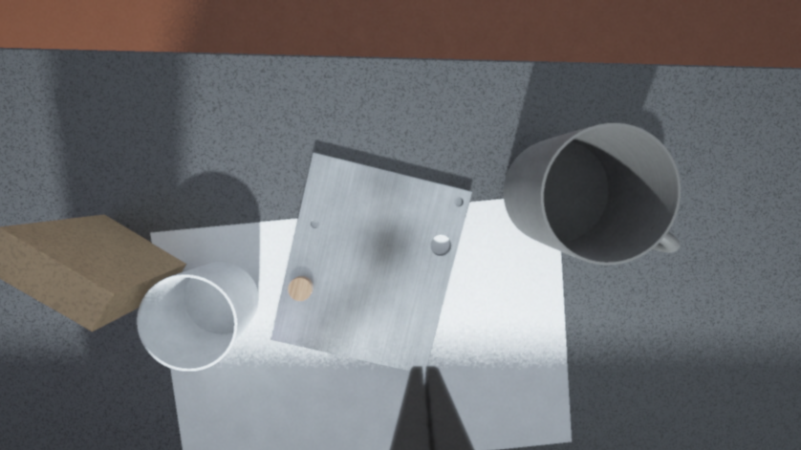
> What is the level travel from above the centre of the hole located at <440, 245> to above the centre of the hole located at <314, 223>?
0.109 metres.
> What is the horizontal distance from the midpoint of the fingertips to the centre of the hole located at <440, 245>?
0.041 metres.
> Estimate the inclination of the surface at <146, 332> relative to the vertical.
1°.
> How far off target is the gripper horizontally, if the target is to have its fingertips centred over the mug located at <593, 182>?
0.148 metres.
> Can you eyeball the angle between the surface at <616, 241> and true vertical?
0°.
